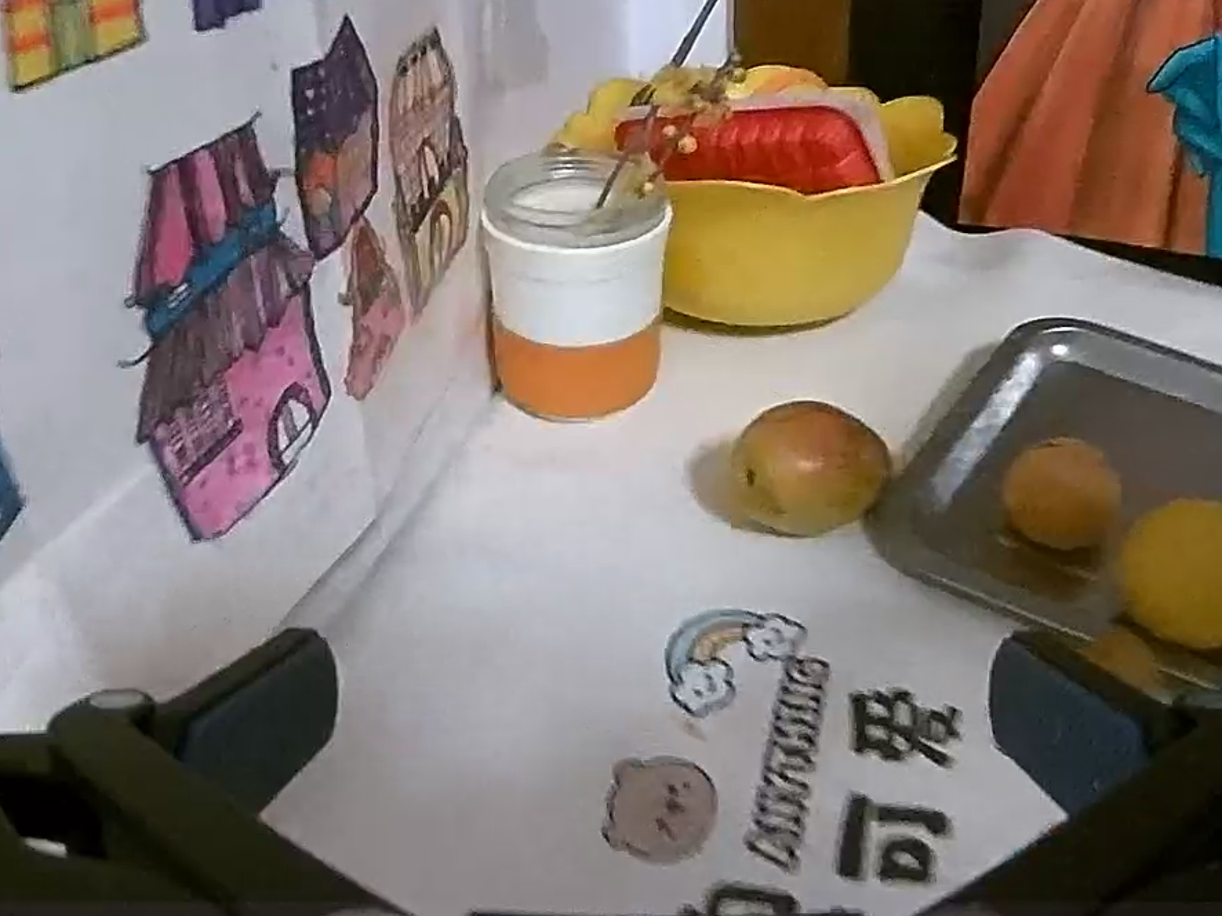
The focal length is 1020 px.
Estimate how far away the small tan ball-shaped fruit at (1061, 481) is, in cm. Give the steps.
Actual size ~ 4.6 cm
Edge pixels: (1061, 437), (1061, 551)
Size in pixels = 551 - 437 = 114 px
Distance from the camera = focal length * actual size / size in pixels = 1020 * 4.6 / 114 = 41.2 cm
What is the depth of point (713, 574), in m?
0.392
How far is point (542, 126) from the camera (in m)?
0.525
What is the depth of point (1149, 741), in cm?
9.7
